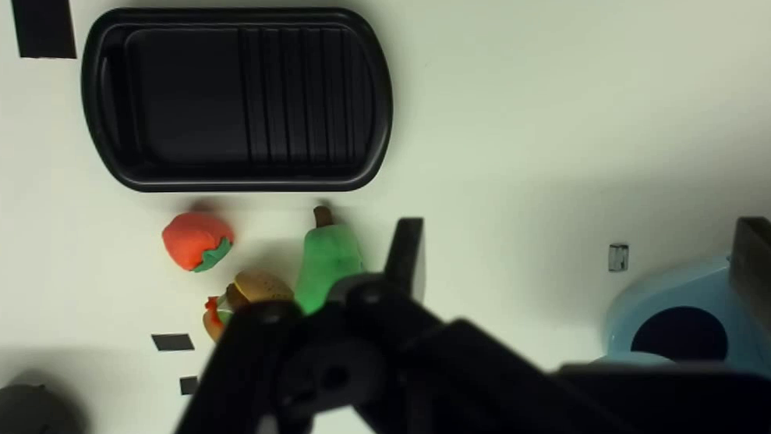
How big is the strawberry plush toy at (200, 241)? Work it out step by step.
Physical size ≈ 5.2 cm
Opposite edges: (175, 216), (219, 260)
Size in pixels = √((219 − 175)² + (260 − 216)²) = 62 px
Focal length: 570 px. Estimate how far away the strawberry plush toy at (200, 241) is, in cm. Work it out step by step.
Depth = focal length × physical size ÷ size in pixels = 570 × 5.2 ÷ 62 = 47.8 cm
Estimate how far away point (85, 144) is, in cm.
51.1
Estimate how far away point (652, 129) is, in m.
0.51
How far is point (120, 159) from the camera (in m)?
0.49
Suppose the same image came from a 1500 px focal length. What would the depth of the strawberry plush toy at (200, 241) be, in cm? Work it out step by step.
Depth = focal length × physical size ÷ size in pixels = 1500 × 5.2 ÷ 62 = 125.8 cm
